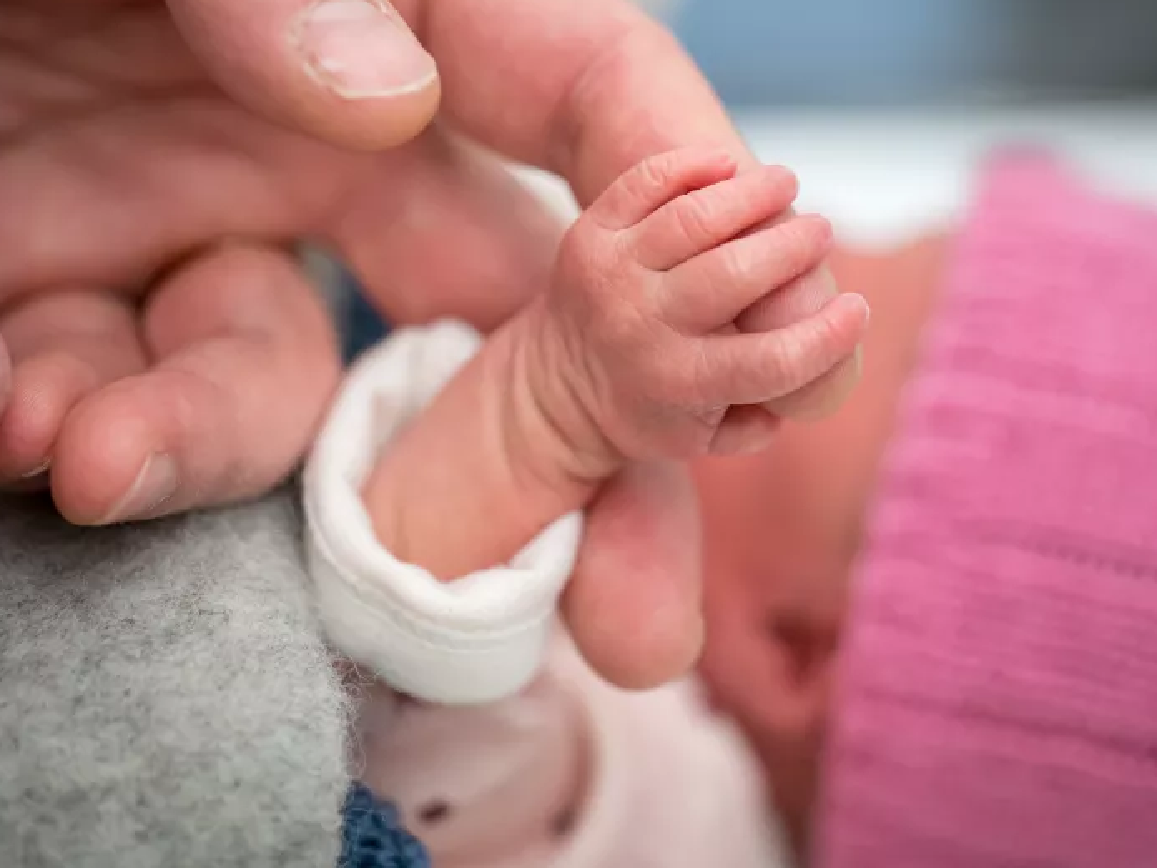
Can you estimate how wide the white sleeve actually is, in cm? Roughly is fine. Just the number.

4

